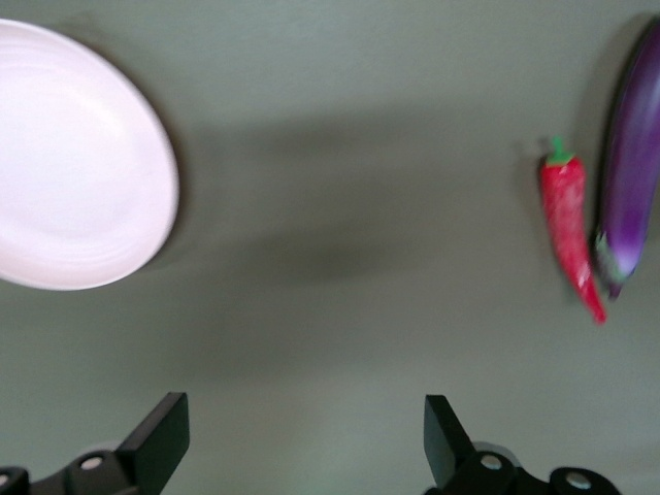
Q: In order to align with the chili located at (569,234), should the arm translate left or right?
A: Should be right.
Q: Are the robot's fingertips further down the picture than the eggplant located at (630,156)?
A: Yes.
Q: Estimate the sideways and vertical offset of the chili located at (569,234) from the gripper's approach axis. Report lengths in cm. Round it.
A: In the gripper's own frame, pointing the fingers straight at the chili located at (569,234) calls for a shift of 22 cm to the right and 6 cm up.
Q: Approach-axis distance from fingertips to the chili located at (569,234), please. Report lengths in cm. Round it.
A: I'd say 20 cm.
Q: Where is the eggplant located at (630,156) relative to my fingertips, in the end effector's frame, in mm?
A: The gripper should go 253 mm to the right, 126 mm up and 171 mm forward.
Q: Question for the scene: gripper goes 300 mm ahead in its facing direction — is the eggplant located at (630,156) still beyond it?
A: No.
